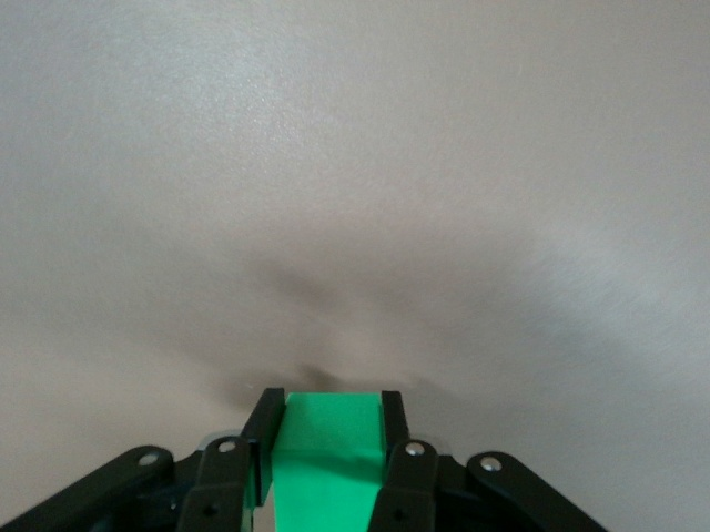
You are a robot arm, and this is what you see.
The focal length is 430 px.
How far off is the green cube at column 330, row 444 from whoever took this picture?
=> 0.132 m
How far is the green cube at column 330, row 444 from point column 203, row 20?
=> 0.161 m
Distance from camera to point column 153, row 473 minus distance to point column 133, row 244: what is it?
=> -0.076 m
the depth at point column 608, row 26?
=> 0.162 m
